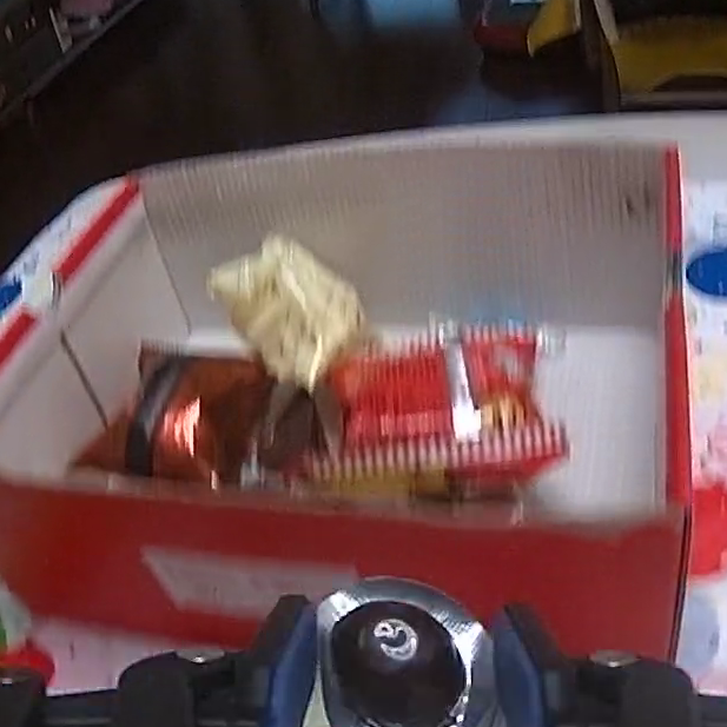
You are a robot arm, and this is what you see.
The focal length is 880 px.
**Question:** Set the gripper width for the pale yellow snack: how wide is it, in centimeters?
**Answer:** 5.3

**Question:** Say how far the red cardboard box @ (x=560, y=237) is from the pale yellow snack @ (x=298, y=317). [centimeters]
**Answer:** 13.0

